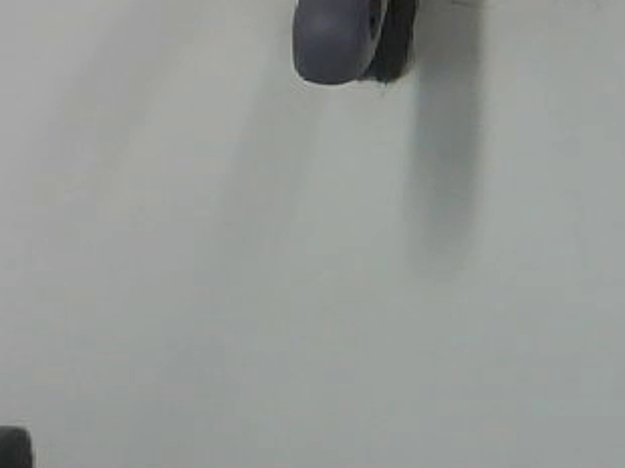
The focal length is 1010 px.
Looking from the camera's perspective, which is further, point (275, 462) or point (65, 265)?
point (65, 265)

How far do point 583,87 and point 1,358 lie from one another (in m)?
0.293

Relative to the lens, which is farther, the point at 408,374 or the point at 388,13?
the point at 388,13

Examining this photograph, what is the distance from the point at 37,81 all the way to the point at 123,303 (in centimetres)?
14.7

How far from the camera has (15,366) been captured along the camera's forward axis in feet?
1.361

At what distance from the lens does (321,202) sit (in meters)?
0.455

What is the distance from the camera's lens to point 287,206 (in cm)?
45.5

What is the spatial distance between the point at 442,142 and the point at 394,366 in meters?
0.123

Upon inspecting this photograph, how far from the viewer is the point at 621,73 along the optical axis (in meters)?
0.490

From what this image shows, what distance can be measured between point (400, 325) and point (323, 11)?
141 millimetres

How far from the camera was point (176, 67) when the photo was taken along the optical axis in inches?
20.27

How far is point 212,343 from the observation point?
41.4 centimetres

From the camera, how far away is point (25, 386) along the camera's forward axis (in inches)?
16.09

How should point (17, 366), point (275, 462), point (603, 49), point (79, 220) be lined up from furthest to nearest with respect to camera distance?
point (603, 49) > point (79, 220) > point (17, 366) > point (275, 462)

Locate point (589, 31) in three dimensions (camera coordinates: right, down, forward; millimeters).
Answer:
(143, -104, 511)

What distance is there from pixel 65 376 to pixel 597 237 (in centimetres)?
23.0

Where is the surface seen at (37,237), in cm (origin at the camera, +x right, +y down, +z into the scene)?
(-12.0, 0.1, 45.4)

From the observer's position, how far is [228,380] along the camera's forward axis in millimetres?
403

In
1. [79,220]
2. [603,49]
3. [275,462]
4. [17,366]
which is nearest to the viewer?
[275,462]

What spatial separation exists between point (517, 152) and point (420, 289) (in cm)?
9.0

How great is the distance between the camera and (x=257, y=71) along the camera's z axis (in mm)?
509

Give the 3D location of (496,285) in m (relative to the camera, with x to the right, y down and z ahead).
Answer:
(0.078, 0.022, 0.420)

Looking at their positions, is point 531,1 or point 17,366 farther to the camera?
point 531,1
